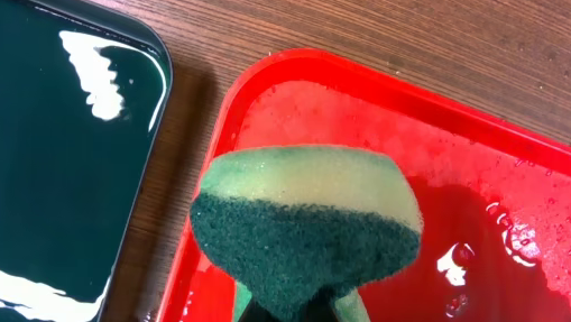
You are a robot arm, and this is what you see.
The green-and-yellow sponge at (x=307, y=224) is how far from the camera?
7.2 cm.
Where along the depth axis is the red tray at (x=560, y=196), counting from the camera?
24.2 cm.
Range to pixel (x=26, y=43)?
19.4 cm.
how far the red tray at (x=560, y=196) from the green-and-yellow sponge at (x=307, y=224)
25.0 cm.
what's the real distance pixel (x=56, y=117) to pixel (x=26, y=43)
4.0 cm.
Is distance camera to pixel (x=56, y=117) smaller than 50 cm?
Yes.
